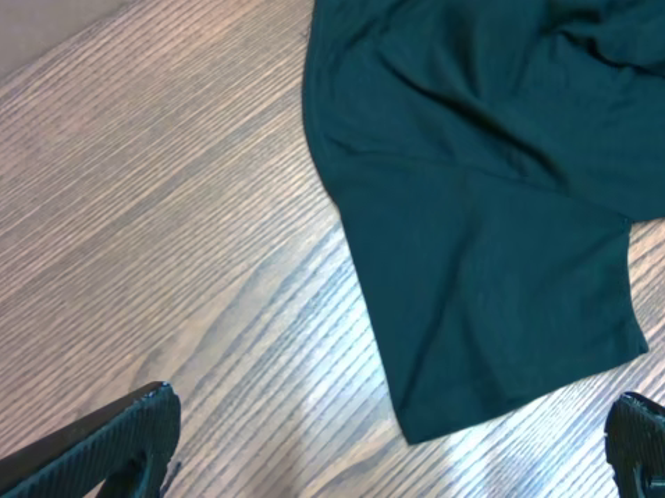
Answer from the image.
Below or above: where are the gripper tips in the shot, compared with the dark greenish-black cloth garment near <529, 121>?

below

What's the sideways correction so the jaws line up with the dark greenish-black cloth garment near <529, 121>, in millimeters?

right: 92mm

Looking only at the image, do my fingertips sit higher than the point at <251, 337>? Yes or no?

no

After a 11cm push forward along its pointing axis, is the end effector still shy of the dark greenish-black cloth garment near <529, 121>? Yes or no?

yes

